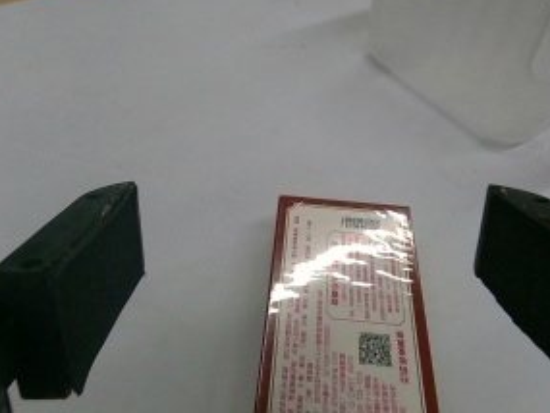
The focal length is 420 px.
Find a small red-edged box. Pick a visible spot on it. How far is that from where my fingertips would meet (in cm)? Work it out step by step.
Where the fingertips would meet: at (304, 209), depth ≈ 11.4 cm
Small red-edged box: at (346, 363), depth ≈ 14.0 cm
Forward = object depth - fingertip depth = 14.0 - 11.4 = 2.6 cm
Right of the fingertips ≈ 1.7 cm
Down from the fingertips ≈ 5.4 cm
Total distance = sqrt(forward^2 + right^2 + down^2) = sqrt(2.6^2 + 1.7^2 + 5.4^2) = 6.2 cm
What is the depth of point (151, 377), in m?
0.161
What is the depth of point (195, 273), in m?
0.191
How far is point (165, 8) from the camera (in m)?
0.352
